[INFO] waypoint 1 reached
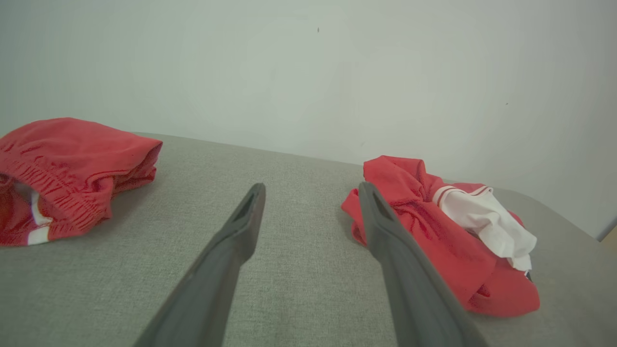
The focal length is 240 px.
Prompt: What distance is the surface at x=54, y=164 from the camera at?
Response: 18.5 cm

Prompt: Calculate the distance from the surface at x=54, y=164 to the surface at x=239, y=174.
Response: 20.3 cm

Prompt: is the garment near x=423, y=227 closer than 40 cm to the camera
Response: yes

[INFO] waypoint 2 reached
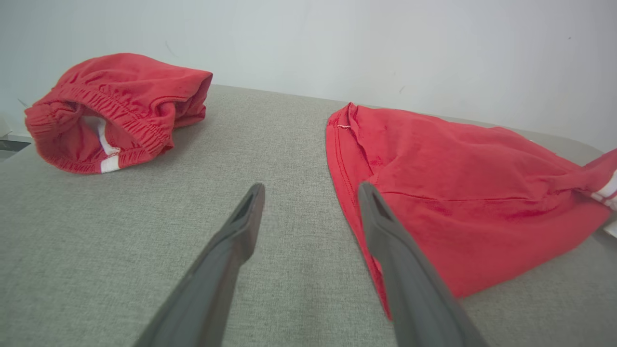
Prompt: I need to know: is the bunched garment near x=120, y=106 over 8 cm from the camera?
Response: yes

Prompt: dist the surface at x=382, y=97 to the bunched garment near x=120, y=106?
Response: 58.9 cm

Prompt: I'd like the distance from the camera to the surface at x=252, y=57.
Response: 57.1 cm

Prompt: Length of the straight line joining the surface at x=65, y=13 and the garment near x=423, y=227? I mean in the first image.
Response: 81.3 cm

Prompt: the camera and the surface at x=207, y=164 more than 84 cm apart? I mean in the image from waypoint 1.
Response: no

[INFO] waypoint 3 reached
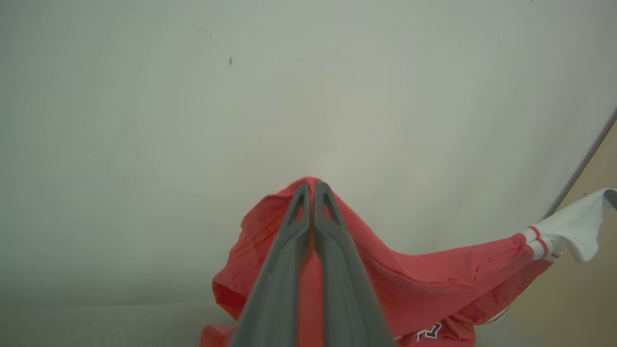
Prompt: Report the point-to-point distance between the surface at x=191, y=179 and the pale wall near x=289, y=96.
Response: 18.0 cm

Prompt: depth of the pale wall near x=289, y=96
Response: 33.2 cm

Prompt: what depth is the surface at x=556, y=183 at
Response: 90.8 cm

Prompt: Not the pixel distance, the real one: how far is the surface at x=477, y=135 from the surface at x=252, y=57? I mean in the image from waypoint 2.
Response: 51.7 cm

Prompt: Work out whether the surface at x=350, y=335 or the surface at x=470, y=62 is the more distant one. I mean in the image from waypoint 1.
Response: the surface at x=470, y=62

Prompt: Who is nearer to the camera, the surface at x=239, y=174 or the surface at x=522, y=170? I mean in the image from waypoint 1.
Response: the surface at x=239, y=174

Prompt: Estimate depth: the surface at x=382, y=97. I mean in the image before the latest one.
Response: 63.0 cm

